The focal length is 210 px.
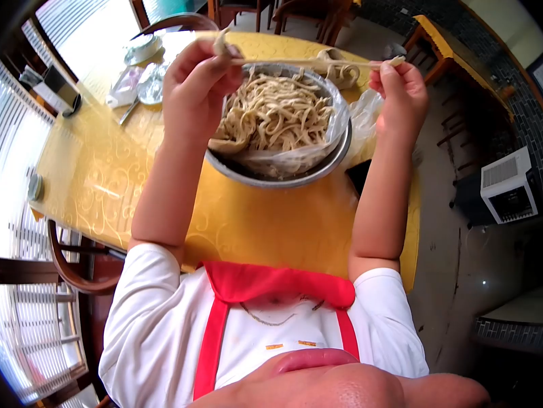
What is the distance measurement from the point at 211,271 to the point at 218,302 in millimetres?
58

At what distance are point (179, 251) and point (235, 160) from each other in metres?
0.187

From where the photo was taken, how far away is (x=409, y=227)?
1.320 feet

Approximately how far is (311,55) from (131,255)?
633 mm

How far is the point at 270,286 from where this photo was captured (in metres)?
0.246

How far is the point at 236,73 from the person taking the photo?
0.167 m

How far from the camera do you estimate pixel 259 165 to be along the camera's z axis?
13.93 inches

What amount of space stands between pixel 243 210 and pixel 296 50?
0.484 m

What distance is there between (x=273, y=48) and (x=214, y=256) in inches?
22.41

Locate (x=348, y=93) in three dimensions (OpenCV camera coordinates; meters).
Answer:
(0.202, -0.293, 0.469)

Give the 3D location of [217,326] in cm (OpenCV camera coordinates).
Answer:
(-5.6, 12.6, 18.4)

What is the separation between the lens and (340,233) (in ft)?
1.267

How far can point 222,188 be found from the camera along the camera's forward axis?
0.390 m

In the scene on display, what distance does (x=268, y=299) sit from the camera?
251 millimetres

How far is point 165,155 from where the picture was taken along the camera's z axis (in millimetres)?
203

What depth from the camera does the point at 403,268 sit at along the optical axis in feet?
1.258

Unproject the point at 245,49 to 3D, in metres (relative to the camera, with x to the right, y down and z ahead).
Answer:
(-0.077, -0.445, 0.477)

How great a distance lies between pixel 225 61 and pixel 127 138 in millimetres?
395
